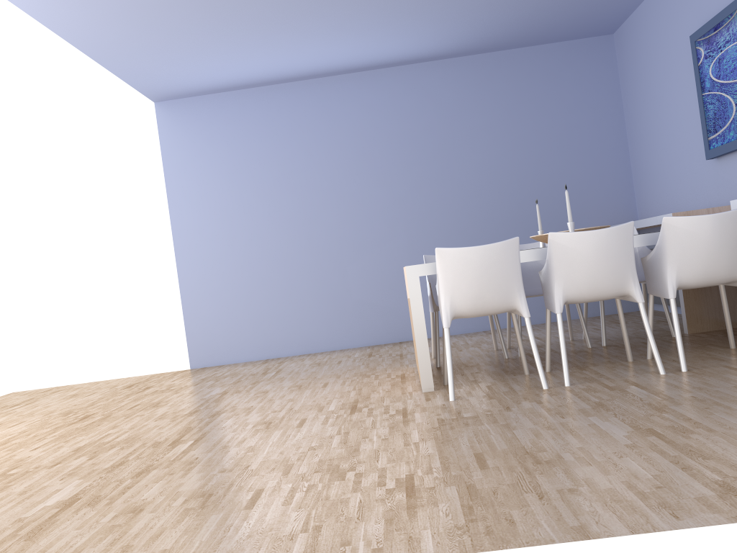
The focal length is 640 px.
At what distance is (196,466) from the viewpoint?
2662 mm

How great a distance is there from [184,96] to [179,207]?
1.09 meters

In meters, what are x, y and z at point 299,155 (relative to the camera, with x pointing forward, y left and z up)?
(6.34, 0.68, 1.20)

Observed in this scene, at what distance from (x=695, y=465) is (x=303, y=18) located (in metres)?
4.15

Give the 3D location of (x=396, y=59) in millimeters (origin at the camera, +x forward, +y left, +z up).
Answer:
(6082, -271, 2068)

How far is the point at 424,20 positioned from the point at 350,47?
2.38ft

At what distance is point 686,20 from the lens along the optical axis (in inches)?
187

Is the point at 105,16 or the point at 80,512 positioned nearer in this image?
the point at 80,512

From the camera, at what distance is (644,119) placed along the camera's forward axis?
574 cm

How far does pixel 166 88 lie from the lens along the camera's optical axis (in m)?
6.02

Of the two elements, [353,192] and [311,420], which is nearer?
[311,420]

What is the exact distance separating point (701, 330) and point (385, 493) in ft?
10.7

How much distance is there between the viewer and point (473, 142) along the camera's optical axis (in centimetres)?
626

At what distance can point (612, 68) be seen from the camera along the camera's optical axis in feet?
20.3

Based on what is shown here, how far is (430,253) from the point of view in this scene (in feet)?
20.6

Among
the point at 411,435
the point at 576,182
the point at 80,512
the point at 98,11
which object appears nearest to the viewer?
the point at 80,512

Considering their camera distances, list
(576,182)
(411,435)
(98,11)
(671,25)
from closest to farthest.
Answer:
(411,435), (98,11), (671,25), (576,182)

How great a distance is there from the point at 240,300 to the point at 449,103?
2840 millimetres

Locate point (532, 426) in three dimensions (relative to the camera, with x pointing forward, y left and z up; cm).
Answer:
(259, -66, -61)

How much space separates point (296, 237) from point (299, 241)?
0.05 meters

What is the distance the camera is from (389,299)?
6308 millimetres

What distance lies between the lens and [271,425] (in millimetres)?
3261

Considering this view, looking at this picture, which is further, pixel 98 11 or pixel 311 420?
pixel 98 11
